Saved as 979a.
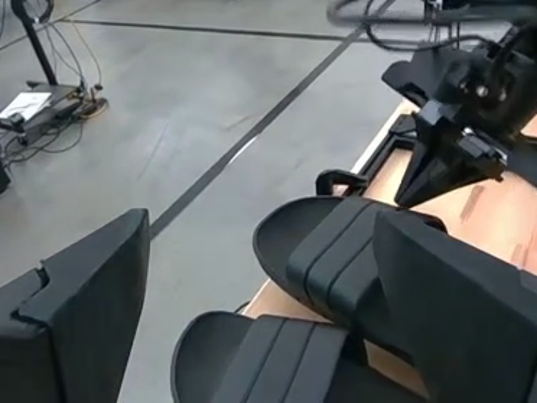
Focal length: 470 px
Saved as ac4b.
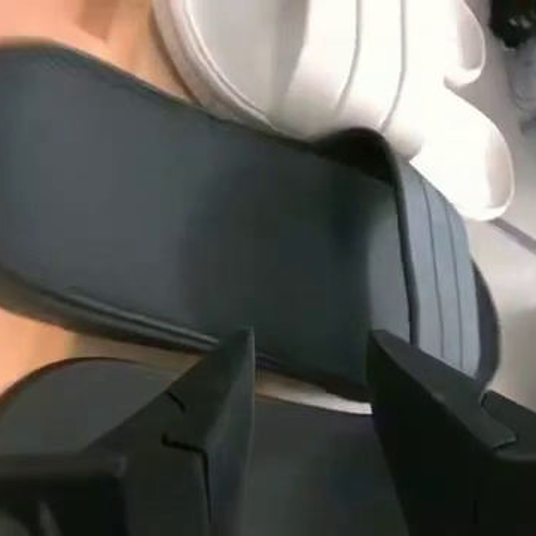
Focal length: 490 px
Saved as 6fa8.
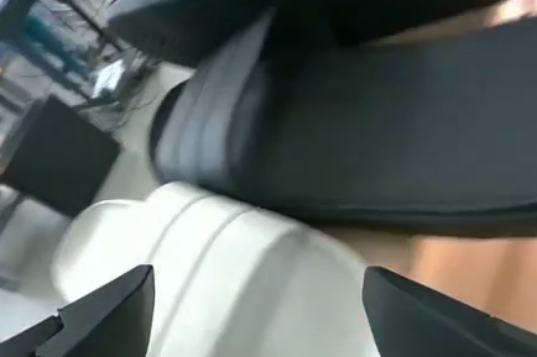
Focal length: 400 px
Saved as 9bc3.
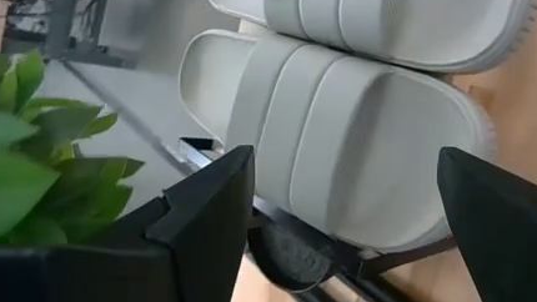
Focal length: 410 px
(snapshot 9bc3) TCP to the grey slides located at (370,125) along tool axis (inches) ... 3.0
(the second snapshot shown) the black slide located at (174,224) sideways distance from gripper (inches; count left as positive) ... +1.8
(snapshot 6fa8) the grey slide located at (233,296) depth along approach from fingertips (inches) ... 1.1
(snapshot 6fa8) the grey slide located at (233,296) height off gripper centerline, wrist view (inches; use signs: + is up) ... -0.9
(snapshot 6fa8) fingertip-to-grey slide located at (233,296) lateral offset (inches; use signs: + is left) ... +0.3
